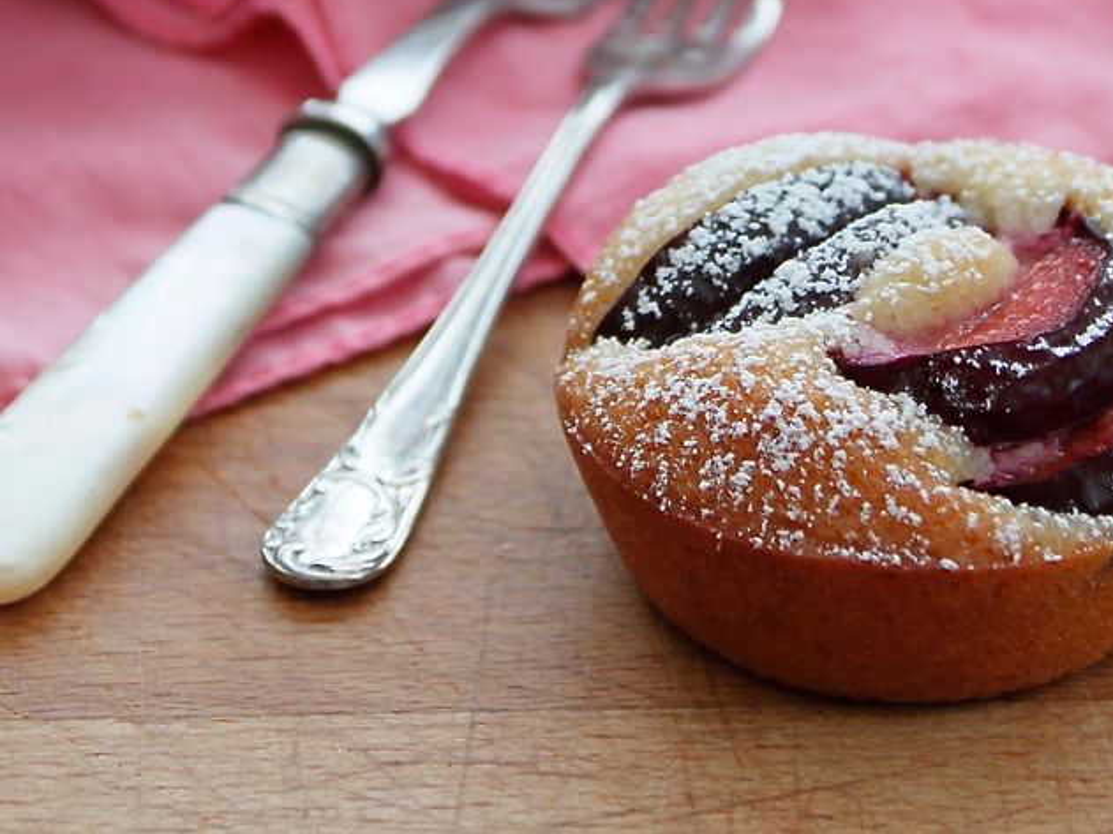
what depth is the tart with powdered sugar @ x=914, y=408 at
About 40.0 centimeters
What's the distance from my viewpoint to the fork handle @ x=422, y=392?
About 43.5 centimeters
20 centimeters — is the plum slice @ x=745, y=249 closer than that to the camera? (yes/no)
No
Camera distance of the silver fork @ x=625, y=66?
About 48.8 centimeters
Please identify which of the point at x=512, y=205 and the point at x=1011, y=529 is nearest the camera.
The point at x=1011, y=529
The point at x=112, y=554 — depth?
About 42.3 centimeters
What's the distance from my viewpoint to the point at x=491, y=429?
About 44.0 centimeters
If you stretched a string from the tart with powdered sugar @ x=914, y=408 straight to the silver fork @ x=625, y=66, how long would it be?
About 9.8 centimeters
